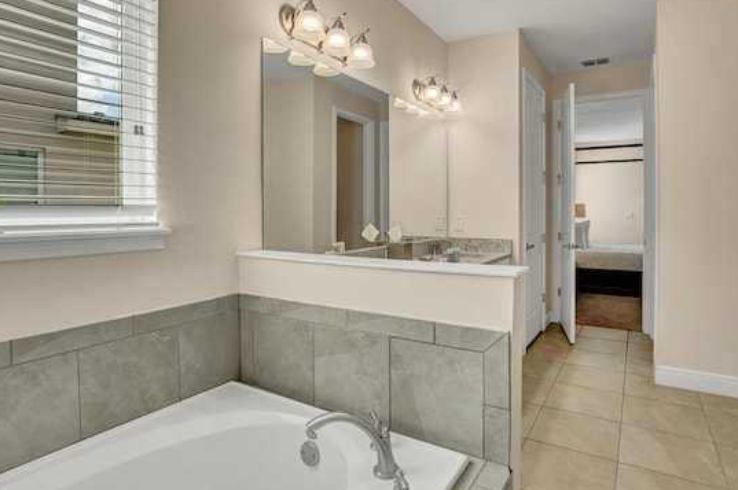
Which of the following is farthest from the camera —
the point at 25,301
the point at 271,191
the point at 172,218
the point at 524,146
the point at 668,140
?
the point at 524,146

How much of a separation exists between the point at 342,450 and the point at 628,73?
13.8ft

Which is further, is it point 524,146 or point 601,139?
point 601,139

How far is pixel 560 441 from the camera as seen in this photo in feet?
6.96

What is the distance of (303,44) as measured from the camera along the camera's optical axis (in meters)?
2.03

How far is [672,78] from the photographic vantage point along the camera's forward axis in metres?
2.61

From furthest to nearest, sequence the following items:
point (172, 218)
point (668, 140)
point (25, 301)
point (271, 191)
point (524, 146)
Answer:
point (524, 146), point (668, 140), point (271, 191), point (172, 218), point (25, 301)

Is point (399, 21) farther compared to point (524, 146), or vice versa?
point (524, 146)

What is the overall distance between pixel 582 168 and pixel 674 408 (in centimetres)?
618

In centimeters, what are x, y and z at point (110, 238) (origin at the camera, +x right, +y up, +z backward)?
(-80, 2, -135)

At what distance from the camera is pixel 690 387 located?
266cm

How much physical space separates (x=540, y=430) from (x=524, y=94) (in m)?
2.48

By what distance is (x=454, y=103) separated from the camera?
3307mm

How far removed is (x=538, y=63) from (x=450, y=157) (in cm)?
132

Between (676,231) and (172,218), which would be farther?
(676,231)

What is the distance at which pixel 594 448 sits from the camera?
2.05 meters

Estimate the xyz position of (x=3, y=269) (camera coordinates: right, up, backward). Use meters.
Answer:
(-0.97, -0.06, -1.18)

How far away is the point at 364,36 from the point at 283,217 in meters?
1.14

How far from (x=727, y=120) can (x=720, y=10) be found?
698mm

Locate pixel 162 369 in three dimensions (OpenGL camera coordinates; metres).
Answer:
(-0.73, -0.44, -1.56)

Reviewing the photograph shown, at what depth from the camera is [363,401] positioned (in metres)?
1.52

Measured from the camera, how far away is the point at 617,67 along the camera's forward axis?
385 centimetres

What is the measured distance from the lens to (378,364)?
1.48 metres
